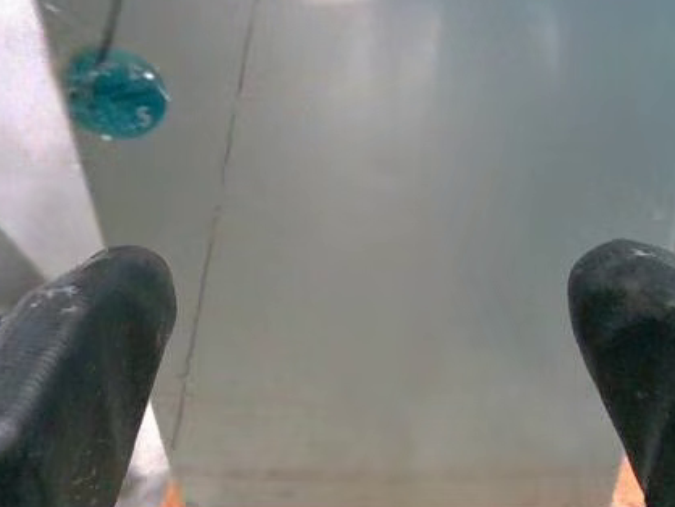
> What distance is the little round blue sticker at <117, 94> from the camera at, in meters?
0.455m.
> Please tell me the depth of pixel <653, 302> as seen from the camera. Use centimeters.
8.2cm.
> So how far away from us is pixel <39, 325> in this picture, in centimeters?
7.1cm.
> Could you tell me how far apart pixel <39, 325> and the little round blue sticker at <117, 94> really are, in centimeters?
42.0cm.
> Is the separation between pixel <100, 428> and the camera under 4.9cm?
No.
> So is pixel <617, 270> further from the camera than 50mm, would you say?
Yes.
